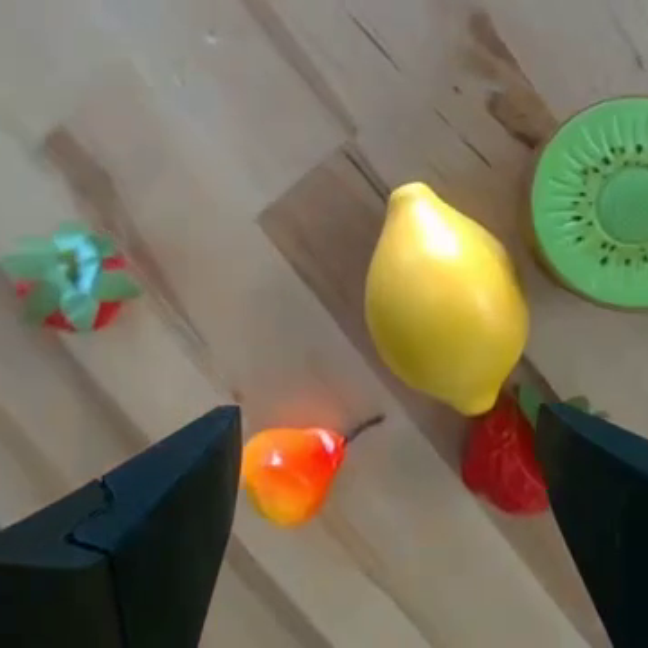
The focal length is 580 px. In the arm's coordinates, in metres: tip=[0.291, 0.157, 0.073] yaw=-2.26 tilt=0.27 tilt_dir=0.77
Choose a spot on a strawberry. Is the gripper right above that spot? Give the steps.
Strawberry: pixel (504, 454)
Spot straight below the gripper: (430, 344)
Gap right in the image ≈ 0.022 m
Gap up in the image ≈ -0.034 m
Image right, in the arm's axes = (cos(yaw), sin(yaw)) = (cos(-2.26), sin(-2.26)) = (-0.636, -0.772)
Image up, in the arm's axes = (-sin(yaw), cos(yaw)) = (0.772, -0.636)
Move = gap right × image right + gap up × image up = 0.022 × (-0.636, -0.772) + (-0.034) × (0.772, -0.636) = (-0.040, 0.005) m
Goal = tip + move = (0.291, 0.157) + (-0.040, 0.005) = (0.251, 0.162) m
Distance to move = √((-0.040)² + 0.005²) = 0.040 m
Lined up (within 0.02 m)? 0.040 ≥ 0.02, so no
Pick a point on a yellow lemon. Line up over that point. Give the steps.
Yellow lemon: pixel (447, 319)
Spot straight below the gripper: (430, 344)
Gap right in the image ≈ 0.004 m
Gap up in the image ≈ 0.006 m
Image right, in the arm's axes = (cos(yaw), sin(yaw)) = (cos(-2.26), sin(-2.26)) = (-0.636, -0.772)
Image up, in the arm's axes = (-sin(yaw), cos(yaw)) = (0.772, -0.636)
Move = gap right × image right + gap up × image up = 0.004 × (-0.636, -0.772) + 0.006 × (0.772, -0.636) = (0.002, -0.007) m
Goal = tip + move = (0.291, 0.157) + (0.002, -0.007) = (0.293, 0.150) m
Distance to move = √(0.002² + (-0.007)²) = 0.007 m
Lined up before moving (within 0.02 m)? 0.007 < 0.02, so yes
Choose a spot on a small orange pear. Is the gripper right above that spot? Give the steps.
Small orange pear: pixel (292, 472)
Spot straight below the gripper: (430, 344)
Gap right in the image ≈ -0.042 m
Gap up in the image ≈ -0.053 m
Image right, in the arm's axes = (cos(yaw), sin(yaw)) = (cos(-2.26), sin(-2.26)) = (-0.636, -0.772)
Image up, in the arm's axes = (-sin(yaw), cos(yaw)) = (0.772, -0.636)
Move = gap right × image right + gap up × image up = -0.042 × (-0.636, -0.772) + (-0.053) × (0.772, -0.636) = (-0.014, 0.066) m
Goal = tip + move = (0.291, 0.157) + (-0.014, 0.066) = (0.277, 0.223) m
Distance to move = √((-0.014)² + 0.066²) = 0.067 m
Lined up (within 0.02 m)? 0.067 ≥ 0.02, so no
